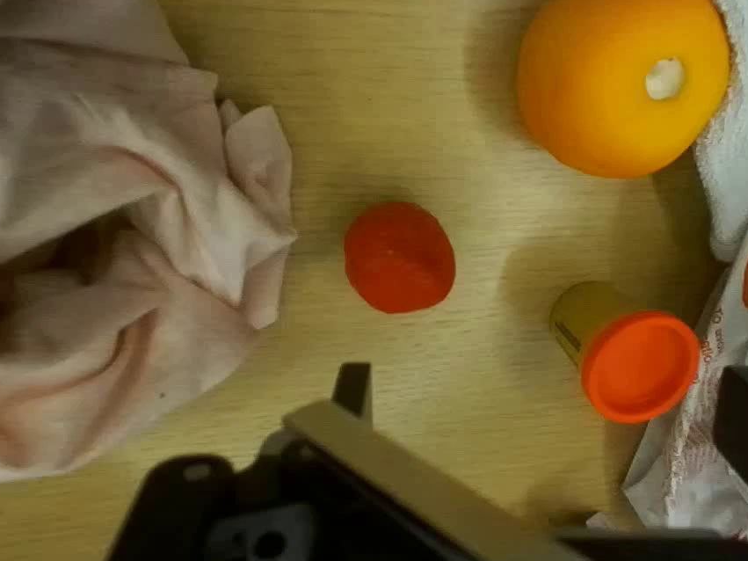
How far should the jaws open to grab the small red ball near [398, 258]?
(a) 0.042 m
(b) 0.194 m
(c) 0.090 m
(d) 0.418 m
a
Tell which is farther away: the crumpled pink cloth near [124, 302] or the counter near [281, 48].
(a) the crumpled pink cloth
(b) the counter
b
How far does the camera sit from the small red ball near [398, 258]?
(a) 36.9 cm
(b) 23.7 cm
b
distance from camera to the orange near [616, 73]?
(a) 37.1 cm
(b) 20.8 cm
b
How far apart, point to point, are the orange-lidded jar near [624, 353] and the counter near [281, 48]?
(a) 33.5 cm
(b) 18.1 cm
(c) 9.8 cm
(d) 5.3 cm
b
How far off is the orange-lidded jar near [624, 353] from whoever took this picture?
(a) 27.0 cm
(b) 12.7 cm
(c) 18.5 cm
a
